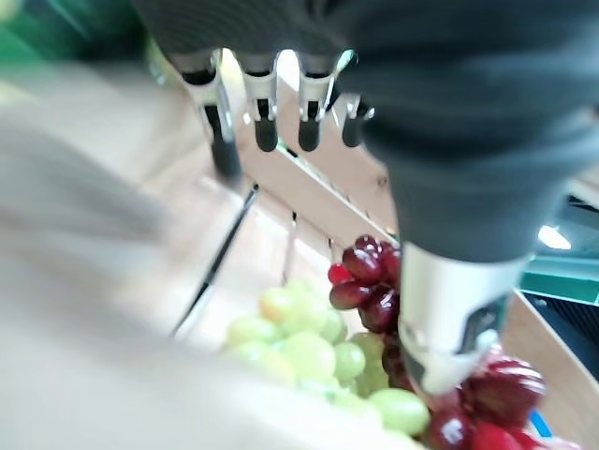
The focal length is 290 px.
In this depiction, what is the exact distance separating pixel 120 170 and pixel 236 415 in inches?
5.88

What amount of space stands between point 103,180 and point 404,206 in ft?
0.509

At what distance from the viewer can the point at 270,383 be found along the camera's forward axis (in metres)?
0.086

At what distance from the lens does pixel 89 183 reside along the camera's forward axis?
0.146 m

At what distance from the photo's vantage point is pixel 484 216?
2.42 inches

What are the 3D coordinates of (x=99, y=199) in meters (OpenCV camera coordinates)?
(-0.103, -0.021, 0.147)

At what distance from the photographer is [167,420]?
72 mm

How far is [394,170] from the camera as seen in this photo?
0.064 meters

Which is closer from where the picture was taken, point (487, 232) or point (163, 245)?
point (487, 232)

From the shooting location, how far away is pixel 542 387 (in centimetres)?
10.4

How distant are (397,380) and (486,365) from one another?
0.109 feet

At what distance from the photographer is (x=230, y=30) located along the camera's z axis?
0.073 meters

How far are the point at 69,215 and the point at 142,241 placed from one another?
3.2 centimetres

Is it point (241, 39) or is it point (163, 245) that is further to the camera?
point (163, 245)

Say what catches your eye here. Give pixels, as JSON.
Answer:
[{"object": "green grapes", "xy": [318, 356]}]

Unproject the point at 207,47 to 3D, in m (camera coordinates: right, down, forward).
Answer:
(-0.028, -0.055, 0.083)

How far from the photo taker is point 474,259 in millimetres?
68
